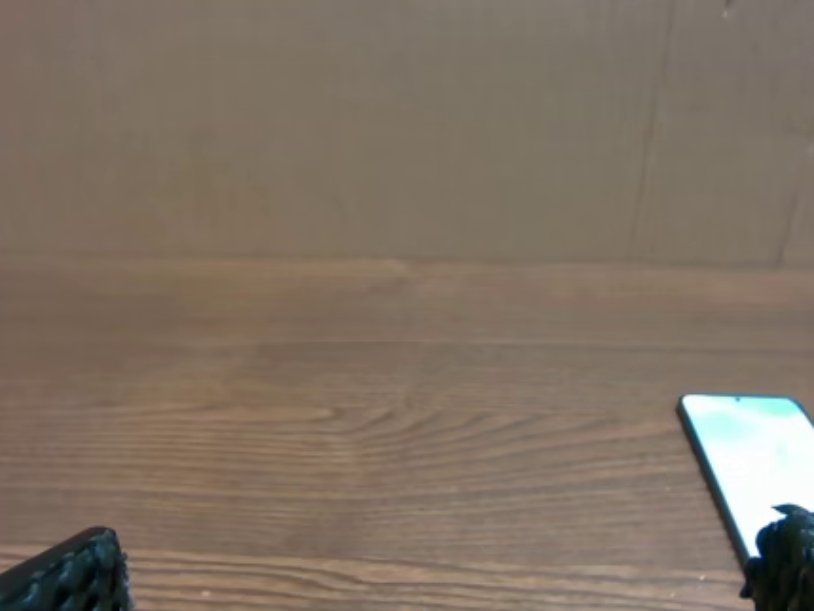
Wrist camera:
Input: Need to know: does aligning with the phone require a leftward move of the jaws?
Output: no
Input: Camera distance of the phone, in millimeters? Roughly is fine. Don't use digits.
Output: three hundred forty-five millimetres
